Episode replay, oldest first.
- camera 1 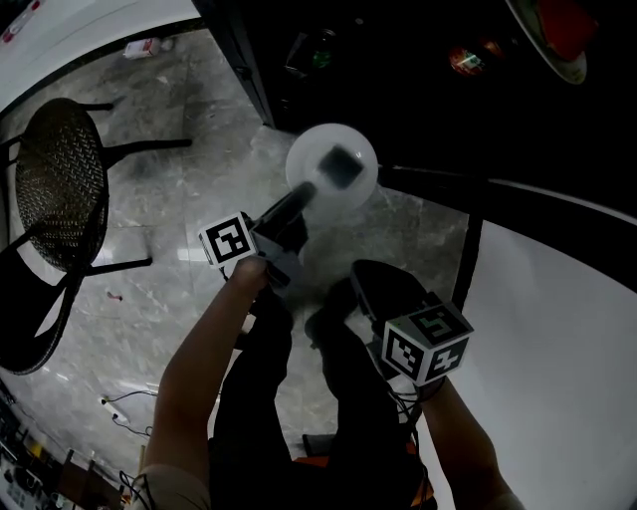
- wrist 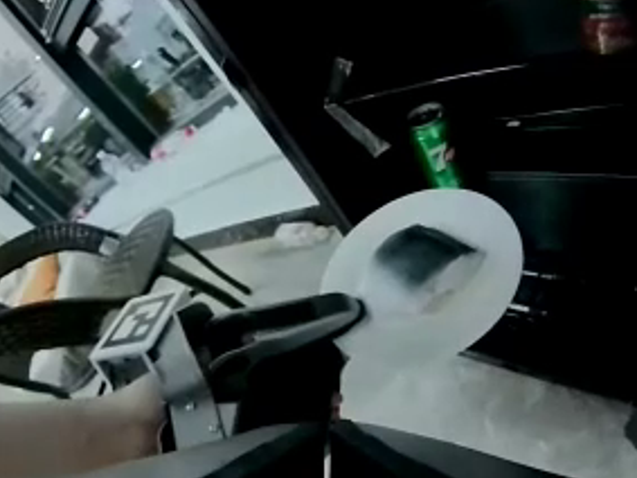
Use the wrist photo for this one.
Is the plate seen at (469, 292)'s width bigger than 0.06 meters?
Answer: Yep
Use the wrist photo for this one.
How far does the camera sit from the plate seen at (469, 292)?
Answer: 0.199 meters
